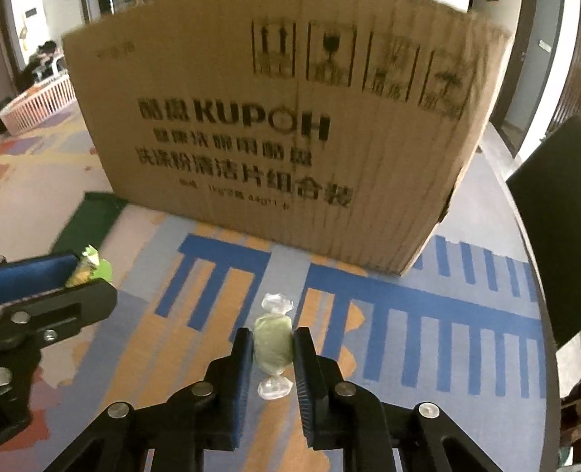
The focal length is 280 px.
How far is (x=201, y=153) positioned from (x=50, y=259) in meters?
0.095

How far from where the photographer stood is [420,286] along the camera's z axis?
0.165m

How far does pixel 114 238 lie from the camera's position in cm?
18.1

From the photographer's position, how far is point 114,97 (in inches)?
4.80

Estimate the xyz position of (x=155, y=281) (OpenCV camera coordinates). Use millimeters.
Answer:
(-85, 27, 160)

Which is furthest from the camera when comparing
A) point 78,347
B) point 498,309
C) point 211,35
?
point 498,309

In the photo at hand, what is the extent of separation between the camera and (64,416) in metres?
0.094

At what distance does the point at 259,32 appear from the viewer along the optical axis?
0.083m

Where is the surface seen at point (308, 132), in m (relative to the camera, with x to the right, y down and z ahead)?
(0.008, -0.043, 0.111)

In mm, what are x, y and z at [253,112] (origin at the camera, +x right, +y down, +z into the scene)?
(-15, -54, 112)

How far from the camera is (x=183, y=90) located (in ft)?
0.363

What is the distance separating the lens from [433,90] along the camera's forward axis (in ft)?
0.260

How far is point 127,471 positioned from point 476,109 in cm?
15.1

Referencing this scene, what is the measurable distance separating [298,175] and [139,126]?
0.096 m

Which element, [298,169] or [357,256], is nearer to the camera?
[298,169]

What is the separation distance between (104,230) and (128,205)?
3.3cm

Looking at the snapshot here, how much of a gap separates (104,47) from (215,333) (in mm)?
168

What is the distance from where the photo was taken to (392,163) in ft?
0.356

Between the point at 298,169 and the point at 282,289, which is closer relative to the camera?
the point at 298,169

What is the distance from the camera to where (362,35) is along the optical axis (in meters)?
0.074

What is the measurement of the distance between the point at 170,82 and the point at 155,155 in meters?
0.054

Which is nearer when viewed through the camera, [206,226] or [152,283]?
[152,283]

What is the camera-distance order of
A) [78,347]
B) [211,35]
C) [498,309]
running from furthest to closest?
1. [498,309]
2. [78,347]
3. [211,35]
